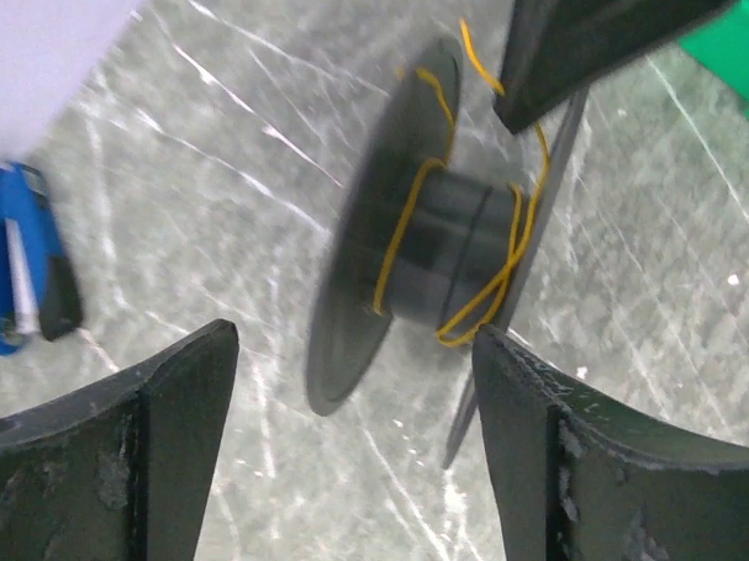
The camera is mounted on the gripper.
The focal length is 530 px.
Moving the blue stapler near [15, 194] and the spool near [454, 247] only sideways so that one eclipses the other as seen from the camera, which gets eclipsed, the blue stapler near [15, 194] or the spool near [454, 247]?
the blue stapler

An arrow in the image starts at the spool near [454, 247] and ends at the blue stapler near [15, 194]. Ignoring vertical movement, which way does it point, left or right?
left

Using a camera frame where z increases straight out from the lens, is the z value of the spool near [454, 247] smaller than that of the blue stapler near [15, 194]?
yes

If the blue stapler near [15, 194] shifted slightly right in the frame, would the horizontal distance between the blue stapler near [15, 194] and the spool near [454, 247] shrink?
yes

